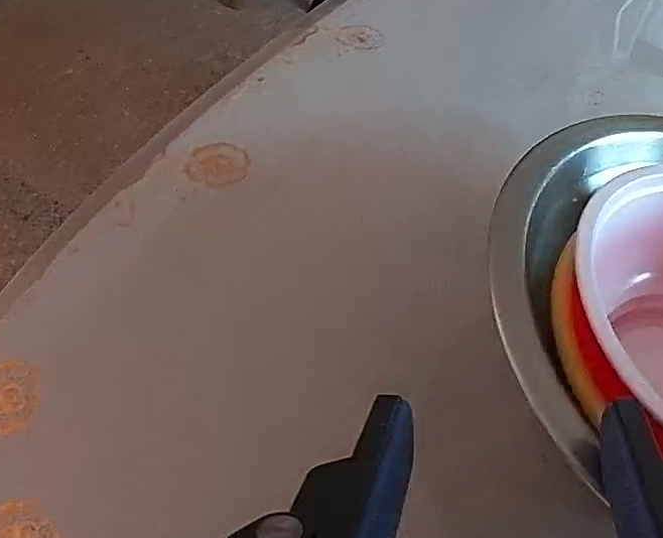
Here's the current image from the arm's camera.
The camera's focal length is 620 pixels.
Q1. Distance of point (x=86, y=455) from the lens? Give it in m. Number only.
A1. 0.167

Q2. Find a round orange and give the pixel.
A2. No round orange in this image

Q3. Point to the steel bowl, then give the depth in m.
A3. (x=509, y=253), 0.154 m

Q4. How far does point (x=265, y=440) lie from the point of view of this shot? Give it in m. Number only.
A4. 0.174

